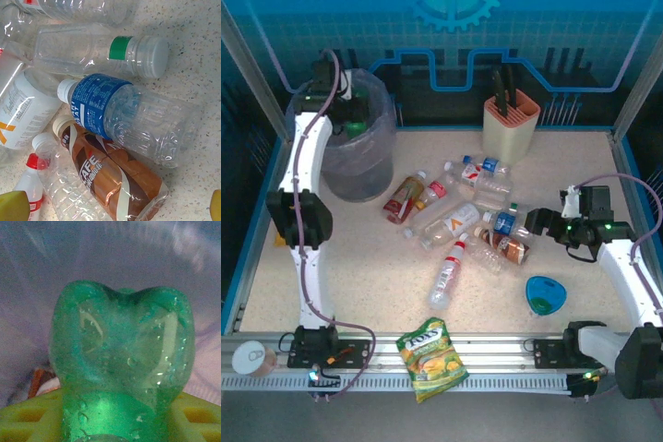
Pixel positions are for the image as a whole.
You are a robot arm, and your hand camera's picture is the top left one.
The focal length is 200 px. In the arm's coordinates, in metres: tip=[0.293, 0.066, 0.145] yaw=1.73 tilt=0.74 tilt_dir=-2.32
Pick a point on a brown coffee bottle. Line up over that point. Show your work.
Brown coffee bottle: at (115, 180)
Spot straight below the gripper: (182, 170)
Error right in the picture ≈ -0.046 m
Error up in the picture ≈ -0.006 m
Picture right, in the arm's axes = (cos(yaw), sin(yaw)) = (cos(1.73), sin(1.73)) = (-0.159, 0.987)
Picture up, in the arm's axes = (-sin(yaw), cos(yaw)) = (-0.987, -0.159)
Move = error right × picture right + error up × picture up = -0.046 × (-0.159, 0.987) + (-0.006) × (-0.987, -0.159) = (0.013, -0.044) m
New position = tip + move = (0.293, 0.066) + (0.013, -0.044) = (0.306, 0.022) m
Length of the move = √(0.013² + (-0.044)²) = 0.046 m
Lined up before moving (within 0.02 m)? 0.046 ≥ 0.02, so no
